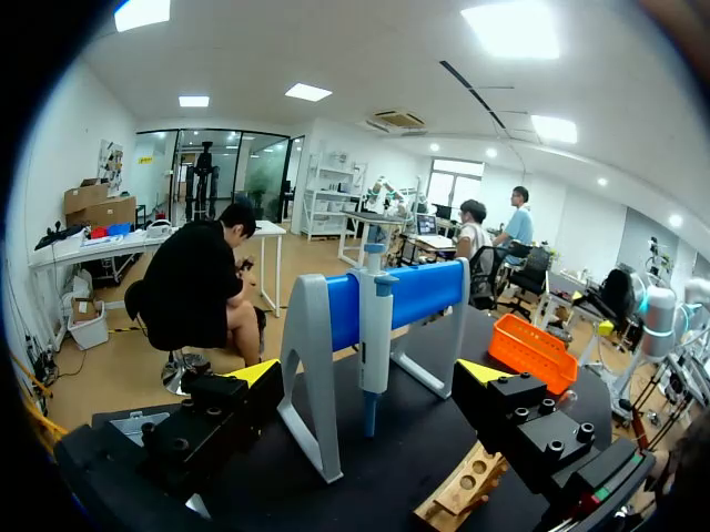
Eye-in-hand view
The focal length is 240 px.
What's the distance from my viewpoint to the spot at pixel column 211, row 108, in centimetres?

About 292 centimetres.

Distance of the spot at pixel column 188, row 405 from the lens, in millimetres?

About 56 millimetres.

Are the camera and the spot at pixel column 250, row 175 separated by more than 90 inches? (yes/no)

Yes.

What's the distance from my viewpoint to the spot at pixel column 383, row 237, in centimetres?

About 494 centimetres.

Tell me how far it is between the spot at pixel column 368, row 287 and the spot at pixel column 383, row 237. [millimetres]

About 4821 millimetres.

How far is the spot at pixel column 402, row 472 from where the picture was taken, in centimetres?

About 26 centimetres.

